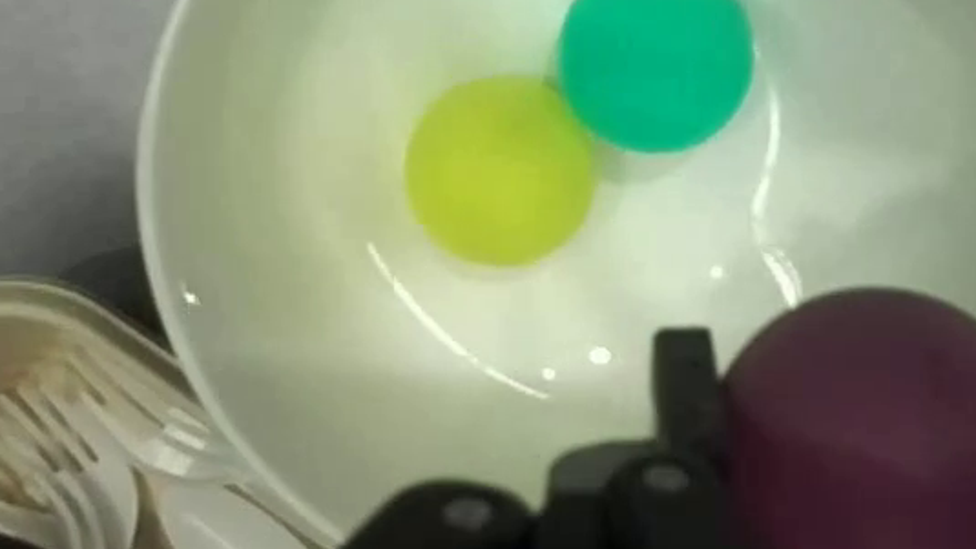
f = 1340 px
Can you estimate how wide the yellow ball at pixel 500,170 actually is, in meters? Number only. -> 0.040
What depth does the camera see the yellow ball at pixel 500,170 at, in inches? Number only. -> 10.7
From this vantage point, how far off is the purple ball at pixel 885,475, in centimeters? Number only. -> 14.0
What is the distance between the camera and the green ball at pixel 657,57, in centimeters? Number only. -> 26.2
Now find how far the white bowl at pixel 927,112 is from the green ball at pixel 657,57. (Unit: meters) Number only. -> 0.060
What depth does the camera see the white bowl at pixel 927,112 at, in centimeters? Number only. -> 27.9
